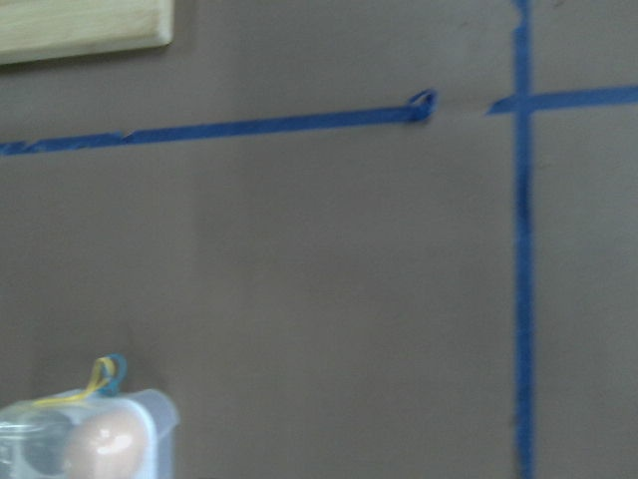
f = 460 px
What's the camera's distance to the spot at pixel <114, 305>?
about 321 mm

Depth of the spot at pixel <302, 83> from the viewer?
about 304 mm

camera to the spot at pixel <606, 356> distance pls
about 257 mm

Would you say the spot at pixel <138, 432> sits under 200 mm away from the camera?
no

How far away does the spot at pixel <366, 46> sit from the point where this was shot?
about 297 mm

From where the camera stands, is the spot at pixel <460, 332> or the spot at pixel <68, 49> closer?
the spot at pixel <460, 332>

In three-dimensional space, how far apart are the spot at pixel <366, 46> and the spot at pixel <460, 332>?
about 189 mm

